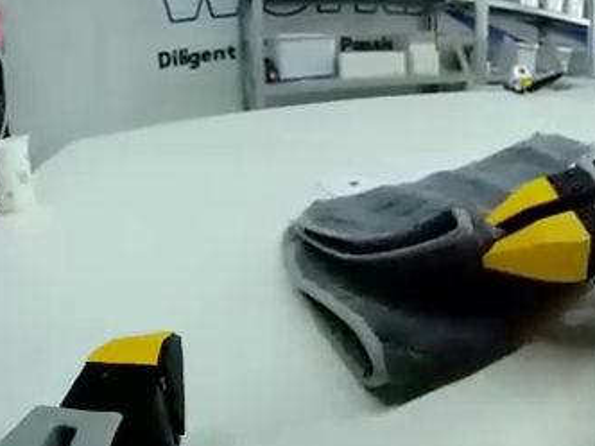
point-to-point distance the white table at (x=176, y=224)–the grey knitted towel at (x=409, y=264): 0.23 m.
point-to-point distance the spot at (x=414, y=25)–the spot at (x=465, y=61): 0.54 m.
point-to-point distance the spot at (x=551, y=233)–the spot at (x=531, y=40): 4.02 m.
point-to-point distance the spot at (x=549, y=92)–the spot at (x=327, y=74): 1.47 m.
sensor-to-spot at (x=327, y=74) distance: 2.22 m.
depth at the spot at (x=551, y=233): 0.13 m.
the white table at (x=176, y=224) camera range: 0.33 m.
